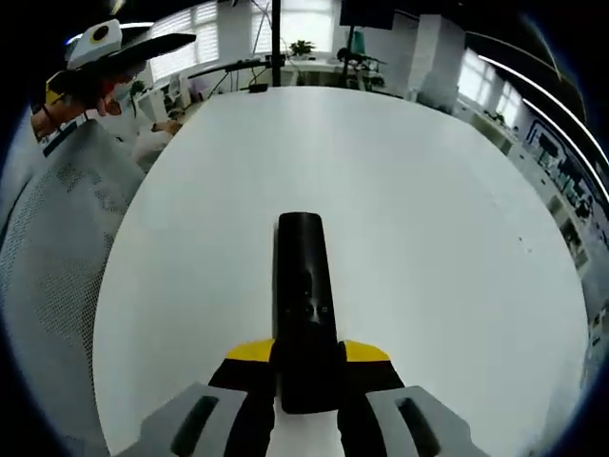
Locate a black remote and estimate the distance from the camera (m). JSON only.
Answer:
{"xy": [303, 286], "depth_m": 0.127}

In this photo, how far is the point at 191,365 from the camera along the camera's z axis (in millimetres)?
110

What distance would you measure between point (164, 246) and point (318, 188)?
0.576ft

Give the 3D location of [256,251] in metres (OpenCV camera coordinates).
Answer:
(-0.042, 0.009, 0.168)

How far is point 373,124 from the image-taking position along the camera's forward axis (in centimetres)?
34.8

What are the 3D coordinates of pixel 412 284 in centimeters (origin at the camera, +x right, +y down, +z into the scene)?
(9.3, 3.7, 15.6)

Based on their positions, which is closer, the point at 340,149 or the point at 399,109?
the point at 340,149

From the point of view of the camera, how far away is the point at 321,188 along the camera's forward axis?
0.711 ft

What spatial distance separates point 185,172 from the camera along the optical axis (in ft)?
0.76

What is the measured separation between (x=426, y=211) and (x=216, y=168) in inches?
10.64

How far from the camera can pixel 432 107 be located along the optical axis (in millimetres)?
1425

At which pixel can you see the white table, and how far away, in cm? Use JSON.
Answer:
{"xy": [428, 220], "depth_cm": 20.0}

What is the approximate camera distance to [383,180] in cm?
23.4

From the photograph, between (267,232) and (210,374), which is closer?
(210,374)

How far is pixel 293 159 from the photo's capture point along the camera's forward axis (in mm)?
248

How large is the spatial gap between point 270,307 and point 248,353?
2.26 inches

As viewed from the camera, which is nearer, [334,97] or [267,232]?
[267,232]

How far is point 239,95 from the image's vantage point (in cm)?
45.9

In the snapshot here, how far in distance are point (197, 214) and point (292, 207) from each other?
101 mm
